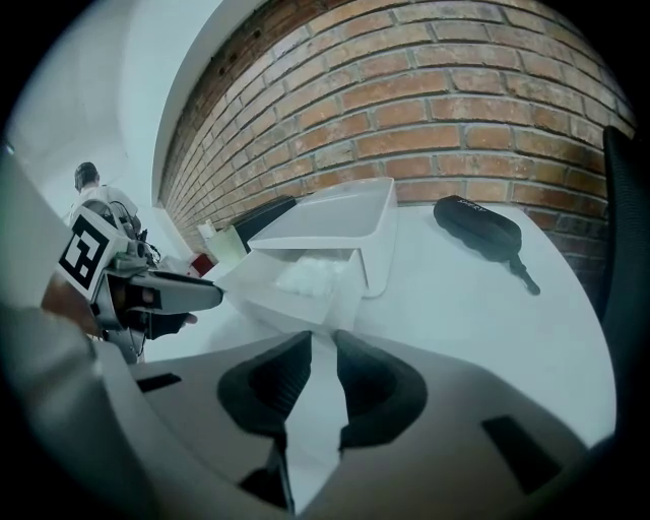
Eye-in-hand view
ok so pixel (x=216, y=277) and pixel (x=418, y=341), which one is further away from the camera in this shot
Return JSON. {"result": "pixel (x=216, y=277)"}
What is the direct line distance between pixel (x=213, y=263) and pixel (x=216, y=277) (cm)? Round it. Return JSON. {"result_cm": 159}
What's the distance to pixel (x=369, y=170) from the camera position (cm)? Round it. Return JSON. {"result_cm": 34}
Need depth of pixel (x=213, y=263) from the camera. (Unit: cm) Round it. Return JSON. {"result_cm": 157}
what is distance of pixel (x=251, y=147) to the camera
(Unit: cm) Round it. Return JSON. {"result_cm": 43}
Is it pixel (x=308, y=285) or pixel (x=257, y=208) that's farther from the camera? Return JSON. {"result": "pixel (x=257, y=208)"}
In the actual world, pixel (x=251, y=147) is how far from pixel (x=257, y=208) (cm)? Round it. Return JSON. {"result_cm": 24}
